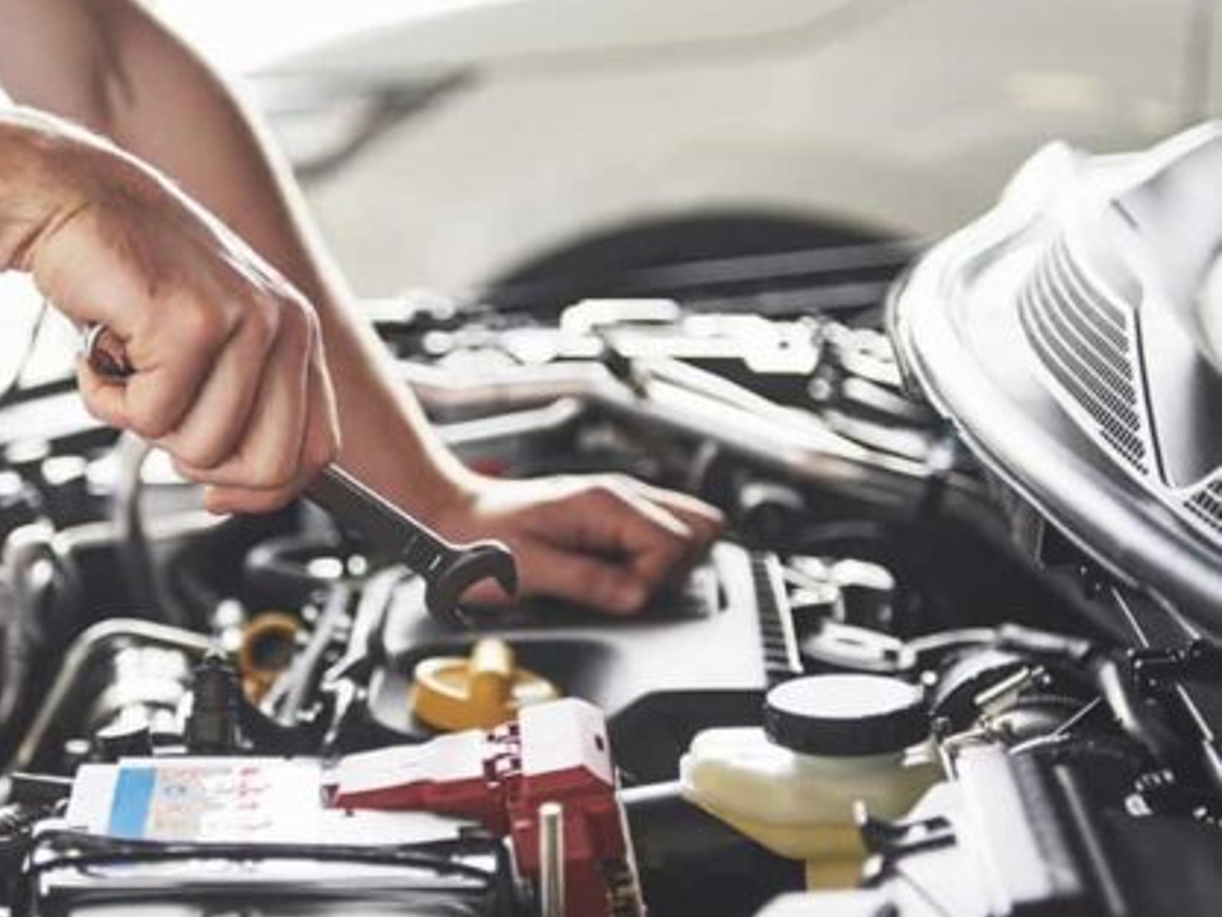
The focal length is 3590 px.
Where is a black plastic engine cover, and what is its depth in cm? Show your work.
Pixel: (628, 657)
Endpoints: (376, 675), (795, 648)
Span in the image = sqrt((795 - 376)**2 + (675 - 648)**2) = 420 px
True span ~ 21.8 cm
Distance = focal length * true span / span in the image = 3590 * 21.8 / 420 = 186.3 cm
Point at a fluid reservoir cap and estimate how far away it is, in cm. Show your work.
Pixel: (845, 716)
Endpoints: (763, 716), (927, 716)
Span in the image = 927 - 763 = 164 px
True span ~ 7.4 cm
Distance = focal length * true span / span in the image = 3590 * 7.4 / 164 = 162.0 cm
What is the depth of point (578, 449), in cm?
232.6
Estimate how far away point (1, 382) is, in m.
2.303
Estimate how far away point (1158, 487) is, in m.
1.591
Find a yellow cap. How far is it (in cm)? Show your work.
Pixel: (476, 689)
Endpoints: (411, 698), (555, 687)
Span in the image = sqrt((555 - 411)**2 + (698 - 687)**2) = 144 px
True span ~ 7.2 cm
Distance = focal length * true span / span in the image = 3590 * 7.2 / 144 = 179.5 cm
